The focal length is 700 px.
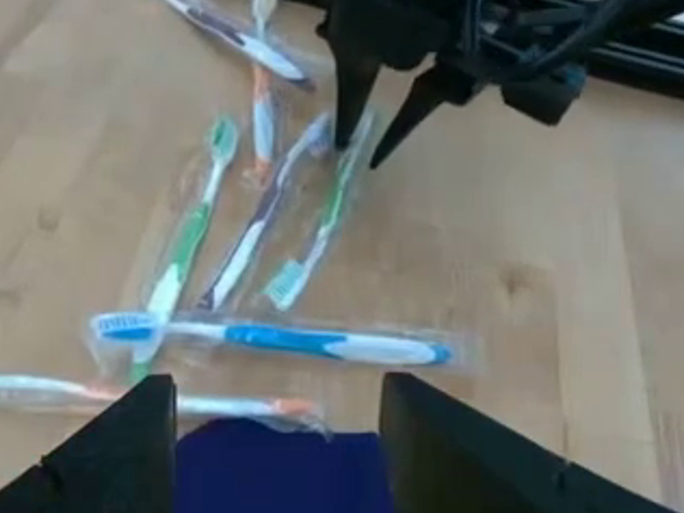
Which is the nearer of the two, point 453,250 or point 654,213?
point 453,250

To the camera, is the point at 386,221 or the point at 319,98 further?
the point at 319,98

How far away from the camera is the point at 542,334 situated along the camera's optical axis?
1.329 ft

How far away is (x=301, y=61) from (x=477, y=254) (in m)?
0.18

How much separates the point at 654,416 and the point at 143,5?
413mm

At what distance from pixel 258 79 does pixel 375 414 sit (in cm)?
24.3

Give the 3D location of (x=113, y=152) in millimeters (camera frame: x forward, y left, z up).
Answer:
(403, 136, 62)

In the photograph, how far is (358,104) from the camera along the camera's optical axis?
1.388 ft

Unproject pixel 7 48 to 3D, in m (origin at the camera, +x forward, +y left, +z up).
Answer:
(0.433, 0.219, 0.138)

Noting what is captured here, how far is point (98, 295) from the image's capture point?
0.34 metres

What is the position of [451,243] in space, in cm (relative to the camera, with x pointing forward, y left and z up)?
(42.8, -6.1, 0.7)

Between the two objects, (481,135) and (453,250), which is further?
(481,135)

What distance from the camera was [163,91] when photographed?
44.4 cm

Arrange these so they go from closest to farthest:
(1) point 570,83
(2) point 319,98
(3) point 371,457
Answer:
(3) point 371,457 < (1) point 570,83 < (2) point 319,98

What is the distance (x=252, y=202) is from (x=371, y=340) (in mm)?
108

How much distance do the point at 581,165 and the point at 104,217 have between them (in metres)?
0.31

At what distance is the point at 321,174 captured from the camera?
43.6 cm

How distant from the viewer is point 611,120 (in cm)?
54.1

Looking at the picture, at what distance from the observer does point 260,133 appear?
44.1cm

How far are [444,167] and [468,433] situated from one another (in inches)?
15.40

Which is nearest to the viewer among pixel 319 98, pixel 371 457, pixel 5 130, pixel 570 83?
pixel 371 457

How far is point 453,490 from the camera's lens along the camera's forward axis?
0.08 m

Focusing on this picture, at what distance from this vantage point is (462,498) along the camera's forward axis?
3.17 inches
